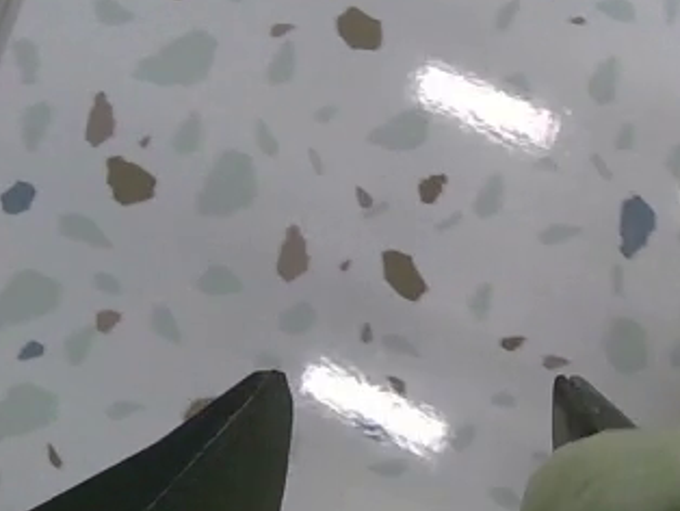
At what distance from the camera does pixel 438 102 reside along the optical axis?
30.4 cm

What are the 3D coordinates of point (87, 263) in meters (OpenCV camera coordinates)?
(-0.096, 0.003, 0.344)

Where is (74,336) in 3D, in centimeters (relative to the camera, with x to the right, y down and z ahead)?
(-10.2, 3.1, 34.6)

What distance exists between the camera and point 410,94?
307 mm

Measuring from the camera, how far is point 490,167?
0.299m

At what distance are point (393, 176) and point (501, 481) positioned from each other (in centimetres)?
11.7

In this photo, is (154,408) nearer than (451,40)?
No

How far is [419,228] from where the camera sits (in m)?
0.306

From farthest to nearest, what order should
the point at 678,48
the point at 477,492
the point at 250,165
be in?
the point at 250,165 > the point at 477,492 > the point at 678,48

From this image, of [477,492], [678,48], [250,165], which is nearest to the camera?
[678,48]

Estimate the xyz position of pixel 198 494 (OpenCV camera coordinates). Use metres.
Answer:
(-0.016, 0.028, 0.101)

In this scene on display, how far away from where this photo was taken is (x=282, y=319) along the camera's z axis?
1.054 feet

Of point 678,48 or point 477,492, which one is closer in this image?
point 678,48

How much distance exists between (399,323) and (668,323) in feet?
0.314

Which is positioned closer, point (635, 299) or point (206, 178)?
point (635, 299)

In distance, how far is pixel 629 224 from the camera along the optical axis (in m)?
0.284

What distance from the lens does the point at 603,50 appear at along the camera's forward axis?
28.7 cm

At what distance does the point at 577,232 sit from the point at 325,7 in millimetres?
125

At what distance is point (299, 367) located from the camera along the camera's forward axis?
1.048 feet

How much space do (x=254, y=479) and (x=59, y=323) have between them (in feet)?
0.793

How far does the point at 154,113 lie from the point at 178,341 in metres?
0.087

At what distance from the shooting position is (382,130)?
1.017ft

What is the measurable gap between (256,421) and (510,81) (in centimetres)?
20.3
